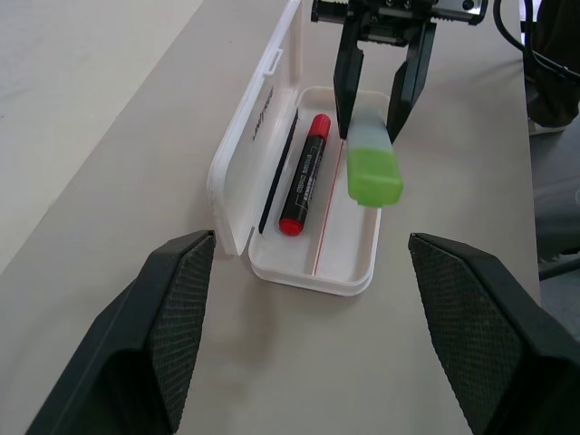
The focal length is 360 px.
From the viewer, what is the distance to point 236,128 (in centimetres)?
19.2

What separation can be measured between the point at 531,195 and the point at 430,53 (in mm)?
133

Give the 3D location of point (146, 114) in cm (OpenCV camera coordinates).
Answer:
(-14.4, -10.4, 35.8)

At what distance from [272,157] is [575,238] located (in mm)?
388

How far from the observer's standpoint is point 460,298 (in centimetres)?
7.5

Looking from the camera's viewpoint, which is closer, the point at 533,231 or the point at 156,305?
the point at 156,305

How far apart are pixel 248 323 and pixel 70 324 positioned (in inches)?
4.92

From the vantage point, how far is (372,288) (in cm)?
23.3

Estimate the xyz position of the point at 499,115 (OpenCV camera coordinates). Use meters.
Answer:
(0.183, -0.090, 0.309)

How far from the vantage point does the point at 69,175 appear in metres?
0.322

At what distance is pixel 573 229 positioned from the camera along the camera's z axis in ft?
1.378

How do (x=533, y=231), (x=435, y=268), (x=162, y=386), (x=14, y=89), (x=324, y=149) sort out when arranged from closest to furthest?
(x=162, y=386)
(x=435, y=268)
(x=533, y=231)
(x=324, y=149)
(x=14, y=89)

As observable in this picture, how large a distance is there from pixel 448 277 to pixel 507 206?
0.213m

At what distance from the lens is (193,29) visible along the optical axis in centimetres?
43.3

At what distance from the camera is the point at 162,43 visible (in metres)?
0.421

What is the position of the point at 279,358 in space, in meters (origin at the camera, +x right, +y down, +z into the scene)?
(-0.006, 0.084, 0.215)

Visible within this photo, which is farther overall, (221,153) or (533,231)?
(533,231)

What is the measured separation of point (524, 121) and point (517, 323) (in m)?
0.308

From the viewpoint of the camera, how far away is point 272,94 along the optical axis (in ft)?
0.847

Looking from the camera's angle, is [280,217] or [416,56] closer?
[416,56]

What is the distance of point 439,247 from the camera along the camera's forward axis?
8.8cm

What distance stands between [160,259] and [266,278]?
6.74 inches

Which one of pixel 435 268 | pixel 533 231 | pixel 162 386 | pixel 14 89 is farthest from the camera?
pixel 14 89
